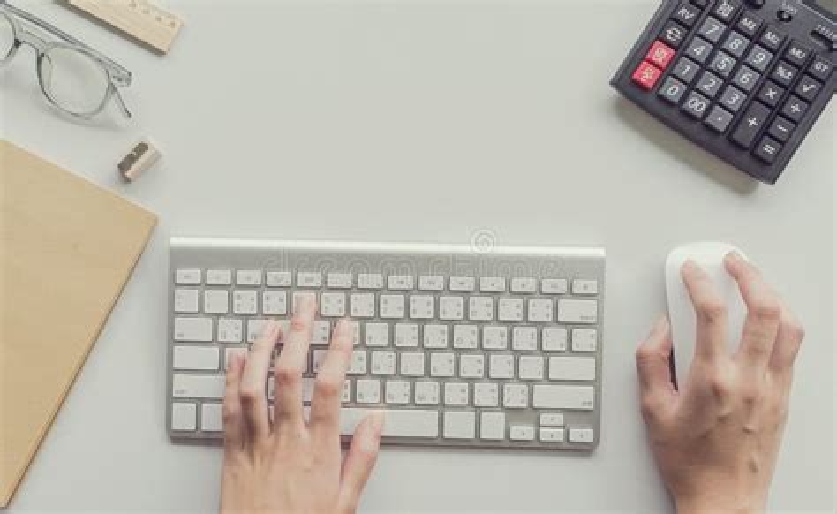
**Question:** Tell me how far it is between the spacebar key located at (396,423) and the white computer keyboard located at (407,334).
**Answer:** 2.3 in

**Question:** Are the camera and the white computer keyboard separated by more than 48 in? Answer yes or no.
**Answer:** No

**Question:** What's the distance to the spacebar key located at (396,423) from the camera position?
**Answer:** 37.2 in

